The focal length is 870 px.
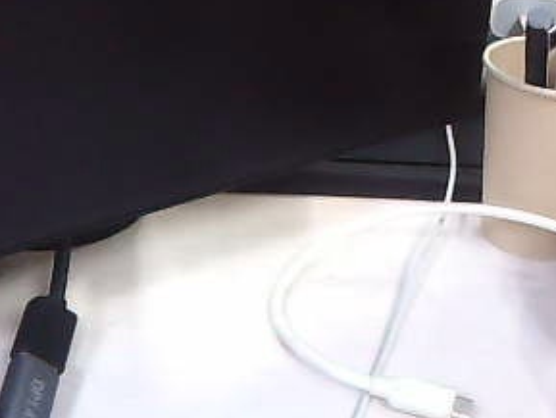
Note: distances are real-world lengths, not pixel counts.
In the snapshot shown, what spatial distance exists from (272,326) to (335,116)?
3.84 inches

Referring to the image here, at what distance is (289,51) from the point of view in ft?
1.177

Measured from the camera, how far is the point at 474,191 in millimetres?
466

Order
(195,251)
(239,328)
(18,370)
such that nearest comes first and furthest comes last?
1. (18,370)
2. (239,328)
3. (195,251)

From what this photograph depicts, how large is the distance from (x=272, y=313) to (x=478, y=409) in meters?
0.097

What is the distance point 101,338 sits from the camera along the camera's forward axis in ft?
1.204

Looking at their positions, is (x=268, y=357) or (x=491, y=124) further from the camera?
(x=491, y=124)

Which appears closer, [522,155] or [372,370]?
[372,370]

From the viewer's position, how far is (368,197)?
1.542ft

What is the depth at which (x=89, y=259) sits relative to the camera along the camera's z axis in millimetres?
416

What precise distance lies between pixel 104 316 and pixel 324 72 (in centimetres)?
14.0

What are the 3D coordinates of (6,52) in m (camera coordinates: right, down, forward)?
(-0.090, -0.052, 0.299)

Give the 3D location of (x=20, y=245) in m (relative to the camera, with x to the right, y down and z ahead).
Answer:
(-0.099, 0.014, 0.345)

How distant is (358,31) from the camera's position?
37.2 cm

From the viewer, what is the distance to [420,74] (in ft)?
1.329

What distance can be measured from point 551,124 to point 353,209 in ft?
0.393

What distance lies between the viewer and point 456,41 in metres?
0.406

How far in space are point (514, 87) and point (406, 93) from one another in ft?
0.169

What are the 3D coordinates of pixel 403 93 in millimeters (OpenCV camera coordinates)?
(59, -54, 406)

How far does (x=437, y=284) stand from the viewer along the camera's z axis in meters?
0.403

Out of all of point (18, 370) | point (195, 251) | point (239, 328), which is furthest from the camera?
point (195, 251)

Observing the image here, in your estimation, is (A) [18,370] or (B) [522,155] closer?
(A) [18,370]

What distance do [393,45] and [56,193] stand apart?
0.159 metres
